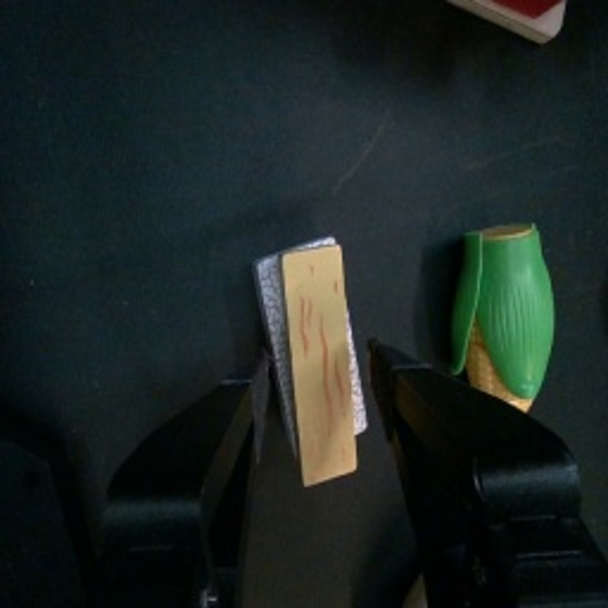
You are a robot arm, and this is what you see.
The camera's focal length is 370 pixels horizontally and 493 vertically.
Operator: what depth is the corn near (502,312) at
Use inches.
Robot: 7.6 inches.
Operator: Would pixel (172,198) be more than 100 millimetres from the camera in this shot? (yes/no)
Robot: Yes.
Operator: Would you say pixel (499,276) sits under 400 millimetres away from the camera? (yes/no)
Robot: Yes.
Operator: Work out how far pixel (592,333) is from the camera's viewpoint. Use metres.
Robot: 0.248 metres.
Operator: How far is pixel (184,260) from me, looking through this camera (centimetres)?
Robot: 19.3 centimetres.
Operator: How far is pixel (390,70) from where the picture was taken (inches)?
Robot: 8.2 inches.
